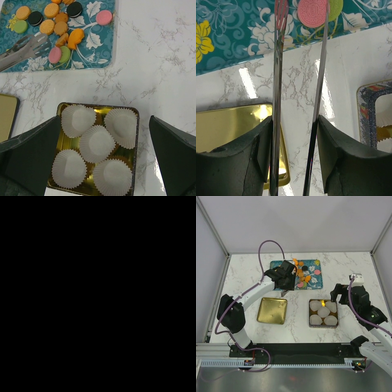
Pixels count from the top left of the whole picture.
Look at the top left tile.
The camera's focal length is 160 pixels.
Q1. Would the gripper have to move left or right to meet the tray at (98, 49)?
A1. Left

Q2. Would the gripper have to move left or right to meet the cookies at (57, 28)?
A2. Left

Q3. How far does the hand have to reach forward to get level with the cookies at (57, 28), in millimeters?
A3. 347 millimeters

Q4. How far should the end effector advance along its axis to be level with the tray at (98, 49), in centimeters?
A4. 27.9 centimeters

